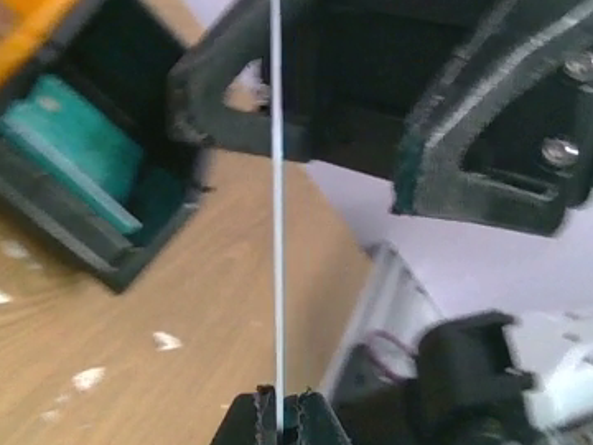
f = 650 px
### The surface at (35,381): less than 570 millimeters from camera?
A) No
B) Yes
B

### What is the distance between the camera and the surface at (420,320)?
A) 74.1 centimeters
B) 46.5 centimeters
A

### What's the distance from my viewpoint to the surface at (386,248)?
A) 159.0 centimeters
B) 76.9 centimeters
B

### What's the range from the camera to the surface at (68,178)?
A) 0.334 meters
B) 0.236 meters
A

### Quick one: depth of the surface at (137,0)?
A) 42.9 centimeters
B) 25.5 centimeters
A

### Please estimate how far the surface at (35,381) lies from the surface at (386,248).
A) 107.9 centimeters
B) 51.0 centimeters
B

